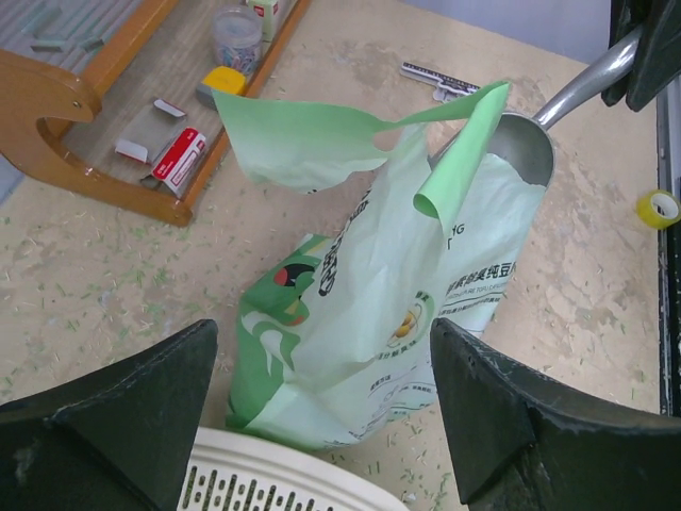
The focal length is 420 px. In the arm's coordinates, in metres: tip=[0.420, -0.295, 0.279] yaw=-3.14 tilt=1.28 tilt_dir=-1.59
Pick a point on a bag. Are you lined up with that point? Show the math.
Bag: at (332, 366)
Where the gripper would land if it went straight down: (315, 375)
Error right in the image: about 0.009 m
Error up in the image: about 0.004 m
Image right, in the arm's axes = (cos(yaw), sin(yaw)) = (cos(-3.14), sin(-3.14)) = (-1.000, -0.002)
Image up, in the arm's axes = (-sin(yaw), cos(yaw)) = (0.002, -1.000)
Move = error right * image right + error up * image up = 0.009 * (-1.000, -0.002) + 0.004 * (0.002, -1.000) = (-0.009, -0.004) m
Goal = tip + move = (0.420, -0.295) + (-0.009, -0.004) = (0.411, -0.299) m
Length of the move = sqrt((-0.009)^2 + (-0.004)^2) = 0.010 m
Lined up (within 0.02 m)? 0.010 < 0.02, so yes
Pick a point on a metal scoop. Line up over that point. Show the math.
Metal scoop: at (521, 141)
Where the gripper would land if it went straight down: (315, 375)
Error right in the image: about 0.138 m
Error up in the image: about 0.158 m
Image right, in the arm's axes = (cos(yaw), sin(yaw)) = (cos(-3.14), sin(-3.14)) = (-1.000, -0.002)
Image up, in the arm's axes = (-sin(yaw), cos(yaw)) = (0.002, -1.000)
Move = error right * image right + error up * image up = 0.138 * (-1.000, -0.002) + 0.158 * (0.002, -1.000) = (-0.138, -0.158) m
Goal = tip + move = (0.420, -0.295) + (-0.138, -0.158) = (0.282, -0.453) m
Length of the move = sqrt((-0.138)^2 + (-0.158)^2) = 0.210 m
Lined up before moving (within 0.02 m)? 0.210 >= 0.02, so no
